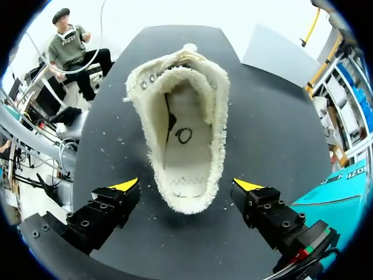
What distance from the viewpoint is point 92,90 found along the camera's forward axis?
3.218ft

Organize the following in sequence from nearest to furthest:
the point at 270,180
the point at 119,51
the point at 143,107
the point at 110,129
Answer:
the point at 143,107 < the point at 270,180 < the point at 110,129 < the point at 119,51

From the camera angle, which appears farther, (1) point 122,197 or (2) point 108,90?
(2) point 108,90

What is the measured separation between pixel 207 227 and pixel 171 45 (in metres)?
0.443

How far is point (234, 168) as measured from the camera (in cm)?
16.6

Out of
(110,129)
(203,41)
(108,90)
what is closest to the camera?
(110,129)

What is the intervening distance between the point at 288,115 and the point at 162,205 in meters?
0.317

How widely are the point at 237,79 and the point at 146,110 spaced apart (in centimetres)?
23.4

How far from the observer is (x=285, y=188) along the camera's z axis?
15.2 centimetres

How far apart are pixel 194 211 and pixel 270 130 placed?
0.197m

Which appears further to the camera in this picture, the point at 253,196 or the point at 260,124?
the point at 260,124

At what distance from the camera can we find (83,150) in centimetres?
16.3

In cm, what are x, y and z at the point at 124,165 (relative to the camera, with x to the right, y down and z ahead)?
(-9.0, 4.0, 15.9)

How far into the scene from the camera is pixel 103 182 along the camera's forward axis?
0.480 feet

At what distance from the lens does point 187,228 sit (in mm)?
131

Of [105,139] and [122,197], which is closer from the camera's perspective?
[122,197]

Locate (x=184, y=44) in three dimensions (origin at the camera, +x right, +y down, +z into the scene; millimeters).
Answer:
(-6, -294, 305)

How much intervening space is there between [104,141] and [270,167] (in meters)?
0.279

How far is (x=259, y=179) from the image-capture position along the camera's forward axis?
160 mm

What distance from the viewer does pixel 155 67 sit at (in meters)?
0.121

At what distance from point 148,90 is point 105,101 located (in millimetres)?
156

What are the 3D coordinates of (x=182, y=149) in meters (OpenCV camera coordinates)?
(-0.006, 0.014, 0.162)

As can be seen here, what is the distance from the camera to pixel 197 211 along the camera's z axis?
0.102 m
